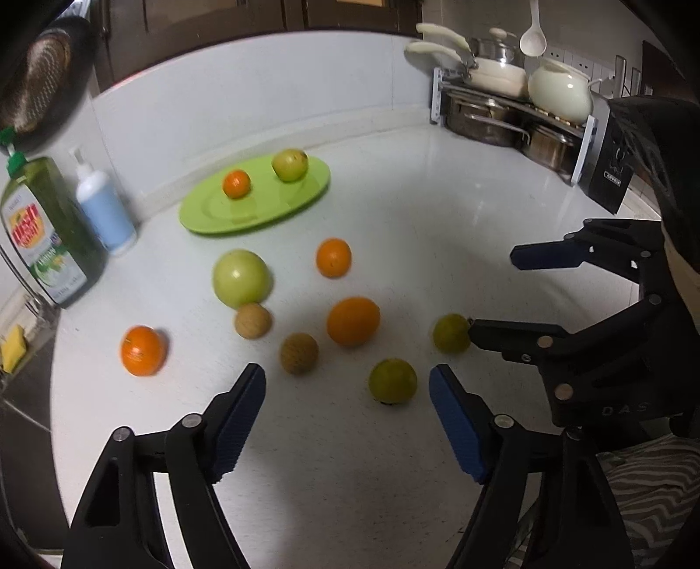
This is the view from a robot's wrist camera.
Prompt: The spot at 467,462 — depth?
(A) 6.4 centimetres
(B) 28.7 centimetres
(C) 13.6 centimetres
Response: (A) 6.4 centimetres

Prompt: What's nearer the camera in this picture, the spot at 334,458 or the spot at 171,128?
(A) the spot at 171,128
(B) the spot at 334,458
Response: (B) the spot at 334,458

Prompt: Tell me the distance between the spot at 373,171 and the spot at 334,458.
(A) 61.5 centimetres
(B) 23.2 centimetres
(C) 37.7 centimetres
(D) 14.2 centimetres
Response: (C) 37.7 centimetres

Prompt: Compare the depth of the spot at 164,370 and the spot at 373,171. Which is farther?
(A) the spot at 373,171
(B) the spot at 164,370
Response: (A) the spot at 373,171

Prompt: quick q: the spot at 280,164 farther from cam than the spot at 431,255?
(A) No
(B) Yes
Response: (B) Yes

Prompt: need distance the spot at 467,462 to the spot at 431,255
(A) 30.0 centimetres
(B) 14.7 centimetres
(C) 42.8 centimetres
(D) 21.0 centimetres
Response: (D) 21.0 centimetres

